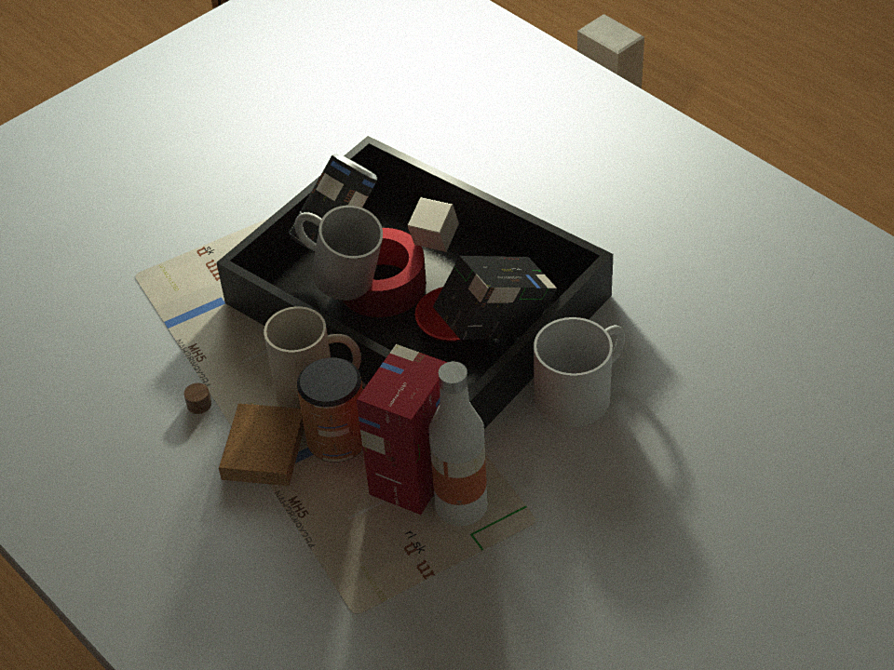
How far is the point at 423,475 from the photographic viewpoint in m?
1.770

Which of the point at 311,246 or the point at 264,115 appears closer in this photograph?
the point at 311,246

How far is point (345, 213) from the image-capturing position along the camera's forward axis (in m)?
1.939

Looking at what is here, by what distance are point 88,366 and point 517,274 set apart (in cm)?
55.3

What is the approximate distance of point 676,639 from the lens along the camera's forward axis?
1.683 metres

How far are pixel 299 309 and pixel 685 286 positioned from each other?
50.9cm

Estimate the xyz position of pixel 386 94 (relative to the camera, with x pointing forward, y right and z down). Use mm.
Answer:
(2329, -89, -355)

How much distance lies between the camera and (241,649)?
1699 mm

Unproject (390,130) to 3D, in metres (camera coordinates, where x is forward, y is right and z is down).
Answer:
(2.272, -0.081, -0.294)

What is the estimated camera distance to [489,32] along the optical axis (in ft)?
7.940

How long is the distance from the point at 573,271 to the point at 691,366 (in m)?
0.202

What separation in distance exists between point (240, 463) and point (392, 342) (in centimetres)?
26.6

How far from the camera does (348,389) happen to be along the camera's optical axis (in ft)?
5.891

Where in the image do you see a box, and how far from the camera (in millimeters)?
[263, 445], 1857 millimeters

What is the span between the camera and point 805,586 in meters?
1.720

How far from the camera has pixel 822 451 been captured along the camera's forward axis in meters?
1.844

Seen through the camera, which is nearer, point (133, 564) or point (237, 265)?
point (133, 564)

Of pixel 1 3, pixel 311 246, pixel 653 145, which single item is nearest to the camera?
pixel 311 246
